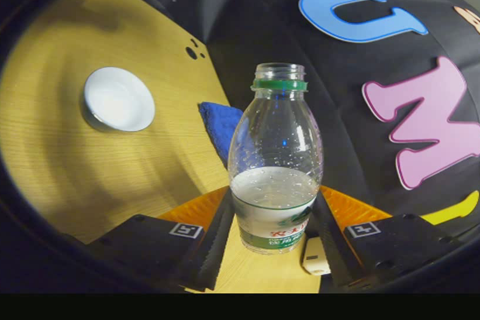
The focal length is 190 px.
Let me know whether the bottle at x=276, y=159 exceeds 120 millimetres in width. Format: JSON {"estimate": false}
